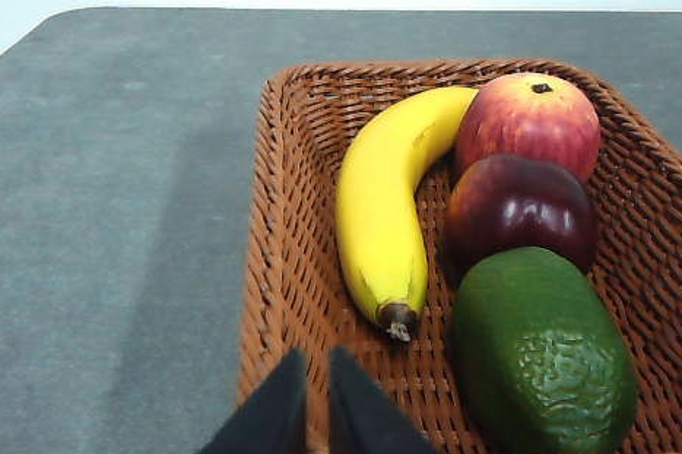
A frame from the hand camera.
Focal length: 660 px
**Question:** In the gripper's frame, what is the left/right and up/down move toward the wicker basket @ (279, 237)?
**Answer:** 1.6 cm left; 2.8 cm down

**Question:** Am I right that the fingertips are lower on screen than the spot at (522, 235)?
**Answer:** yes

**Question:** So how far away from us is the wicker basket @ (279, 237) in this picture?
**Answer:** 25.4 cm

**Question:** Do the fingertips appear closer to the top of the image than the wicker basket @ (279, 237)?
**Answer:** no

